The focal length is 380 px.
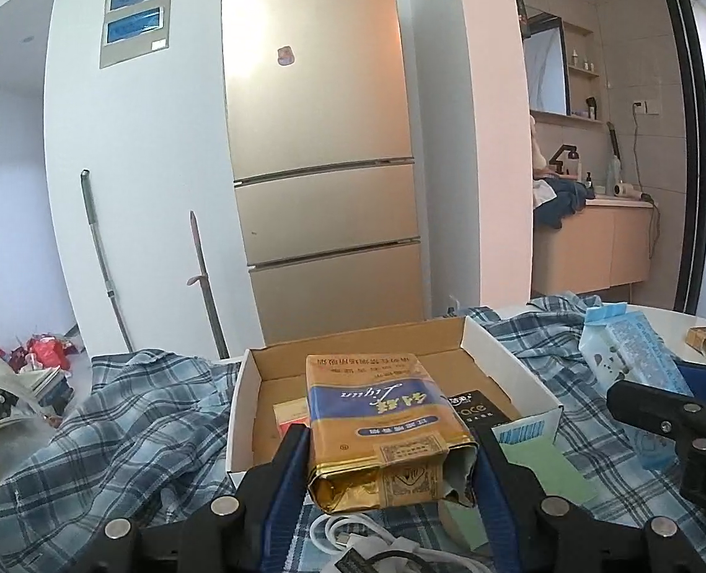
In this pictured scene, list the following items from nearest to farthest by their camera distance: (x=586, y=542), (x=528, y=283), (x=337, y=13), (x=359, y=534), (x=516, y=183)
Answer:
(x=586, y=542), (x=359, y=534), (x=337, y=13), (x=516, y=183), (x=528, y=283)

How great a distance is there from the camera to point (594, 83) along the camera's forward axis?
162.3cm

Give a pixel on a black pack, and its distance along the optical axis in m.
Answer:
[474,406], 0.283 m

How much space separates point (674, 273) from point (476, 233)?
1.231 m

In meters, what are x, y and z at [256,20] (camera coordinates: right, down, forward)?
(-0.294, -0.773, 0.879)

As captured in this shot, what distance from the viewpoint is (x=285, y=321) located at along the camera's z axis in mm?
1141

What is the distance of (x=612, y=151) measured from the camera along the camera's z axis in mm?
1737

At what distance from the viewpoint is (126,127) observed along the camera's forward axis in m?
1.299

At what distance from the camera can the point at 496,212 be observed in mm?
1272

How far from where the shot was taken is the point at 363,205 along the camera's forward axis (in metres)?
1.094

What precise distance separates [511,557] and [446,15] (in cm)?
159.3

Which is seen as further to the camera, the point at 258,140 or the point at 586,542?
the point at 258,140

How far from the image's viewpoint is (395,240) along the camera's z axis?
114.2cm

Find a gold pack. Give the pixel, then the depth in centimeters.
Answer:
(384,430), 11.0 centimeters

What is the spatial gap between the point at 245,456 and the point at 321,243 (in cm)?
88.0

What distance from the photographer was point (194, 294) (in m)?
1.555

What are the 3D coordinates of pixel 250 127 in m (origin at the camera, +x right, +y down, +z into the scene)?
(-0.288, -0.446, 0.971)

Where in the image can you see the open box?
[508, 362]

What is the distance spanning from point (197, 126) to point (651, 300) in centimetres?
238.8

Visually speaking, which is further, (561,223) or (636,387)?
(561,223)
